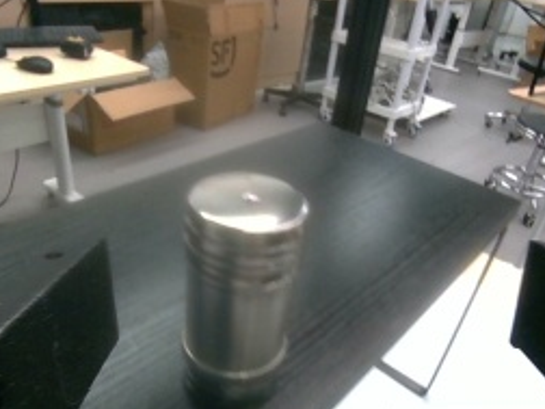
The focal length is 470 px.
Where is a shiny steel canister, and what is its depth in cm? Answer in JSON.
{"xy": [245, 217], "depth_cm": 14.8}
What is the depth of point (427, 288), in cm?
25.9
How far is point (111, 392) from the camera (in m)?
0.181
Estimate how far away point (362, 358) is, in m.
0.210
